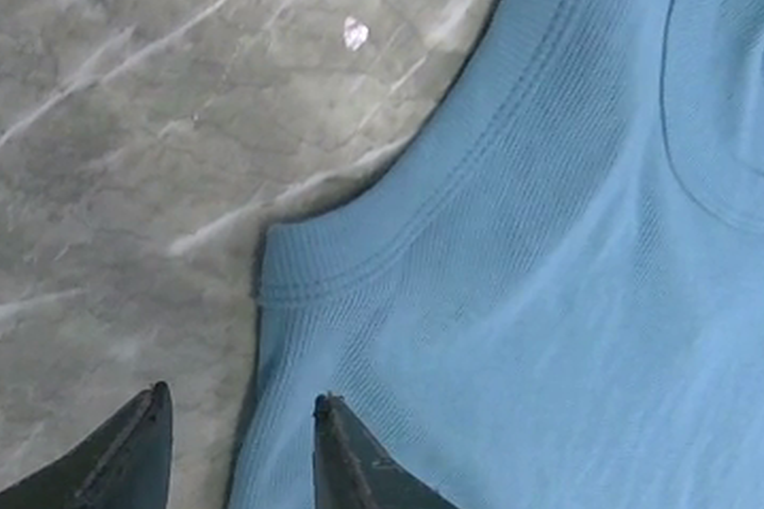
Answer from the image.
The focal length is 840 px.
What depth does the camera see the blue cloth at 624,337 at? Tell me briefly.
Approximately 28.6 centimetres.
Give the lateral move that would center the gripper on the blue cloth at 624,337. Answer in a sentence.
I'd say 12.5 centimetres to the right.
